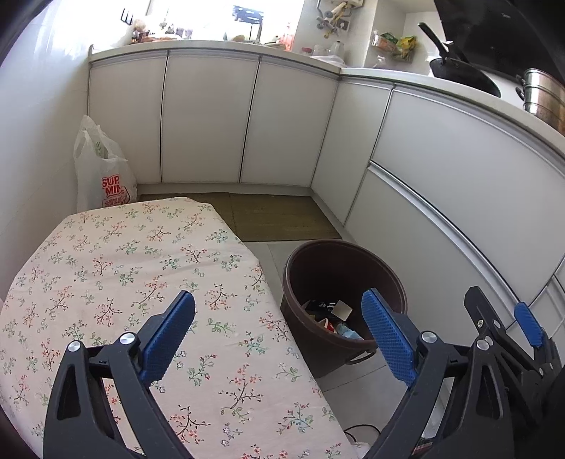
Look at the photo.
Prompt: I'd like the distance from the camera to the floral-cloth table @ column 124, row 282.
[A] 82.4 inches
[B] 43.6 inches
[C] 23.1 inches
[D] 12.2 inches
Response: [D] 12.2 inches

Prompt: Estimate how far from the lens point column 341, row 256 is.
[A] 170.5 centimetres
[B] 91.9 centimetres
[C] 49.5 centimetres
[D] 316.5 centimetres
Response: [C] 49.5 centimetres

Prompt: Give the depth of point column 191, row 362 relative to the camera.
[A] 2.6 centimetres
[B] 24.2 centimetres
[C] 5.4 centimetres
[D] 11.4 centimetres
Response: [B] 24.2 centimetres

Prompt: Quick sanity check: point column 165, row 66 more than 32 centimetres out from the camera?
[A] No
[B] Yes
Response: [B] Yes

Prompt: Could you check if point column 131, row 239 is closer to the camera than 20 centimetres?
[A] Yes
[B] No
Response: [B] No

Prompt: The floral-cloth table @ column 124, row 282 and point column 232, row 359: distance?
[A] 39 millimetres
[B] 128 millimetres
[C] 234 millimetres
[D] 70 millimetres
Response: [C] 234 millimetres

